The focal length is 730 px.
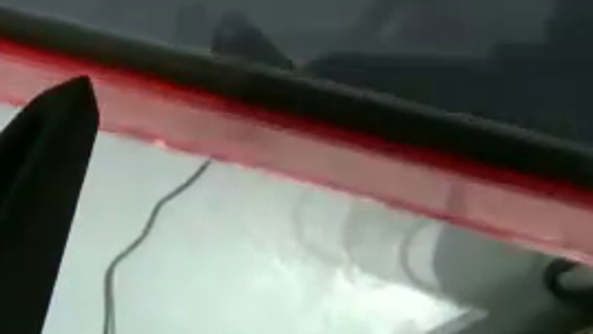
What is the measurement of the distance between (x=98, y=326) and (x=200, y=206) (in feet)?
0.882

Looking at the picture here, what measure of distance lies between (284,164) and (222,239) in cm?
95.6

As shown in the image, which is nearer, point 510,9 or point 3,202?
point 3,202

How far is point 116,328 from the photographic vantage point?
1.206 metres

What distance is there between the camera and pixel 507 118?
171 mm

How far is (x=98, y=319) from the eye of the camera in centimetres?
120.1

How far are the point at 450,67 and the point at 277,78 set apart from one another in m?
0.043

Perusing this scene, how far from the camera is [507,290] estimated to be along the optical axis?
42.17 inches

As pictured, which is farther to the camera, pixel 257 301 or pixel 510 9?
pixel 257 301

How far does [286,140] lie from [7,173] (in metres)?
0.091

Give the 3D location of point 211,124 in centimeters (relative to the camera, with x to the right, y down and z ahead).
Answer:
(-2.2, -1.1, 19.5)

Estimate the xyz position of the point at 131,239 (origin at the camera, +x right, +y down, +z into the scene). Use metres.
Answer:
(-0.260, 0.116, 1.168)

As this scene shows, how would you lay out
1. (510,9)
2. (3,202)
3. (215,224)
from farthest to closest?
(215,224)
(510,9)
(3,202)

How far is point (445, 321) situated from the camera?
1.100 meters

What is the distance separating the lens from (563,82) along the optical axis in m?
0.167

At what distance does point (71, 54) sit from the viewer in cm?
19.6

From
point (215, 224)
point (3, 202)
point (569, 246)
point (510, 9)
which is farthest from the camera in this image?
point (215, 224)

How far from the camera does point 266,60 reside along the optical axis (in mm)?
181

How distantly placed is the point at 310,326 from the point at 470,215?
97.5 centimetres

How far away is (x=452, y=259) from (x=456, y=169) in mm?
934

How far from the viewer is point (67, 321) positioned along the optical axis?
1.210 metres

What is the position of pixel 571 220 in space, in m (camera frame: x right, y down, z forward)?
(0.069, 0.013, 0.178)
